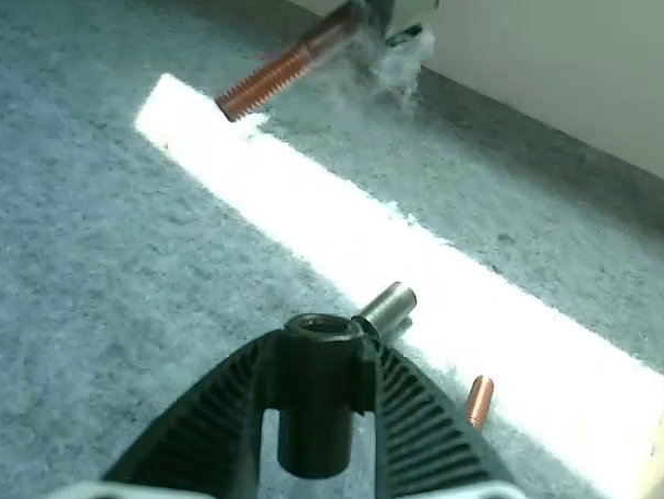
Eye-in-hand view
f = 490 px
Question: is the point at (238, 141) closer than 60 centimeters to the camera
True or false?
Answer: true

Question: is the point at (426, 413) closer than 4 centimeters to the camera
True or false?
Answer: false

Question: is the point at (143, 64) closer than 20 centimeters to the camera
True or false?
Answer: false

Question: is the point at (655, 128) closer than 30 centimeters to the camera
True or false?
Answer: false

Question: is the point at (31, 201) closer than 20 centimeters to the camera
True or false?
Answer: false

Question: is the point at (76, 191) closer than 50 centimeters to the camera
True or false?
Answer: true

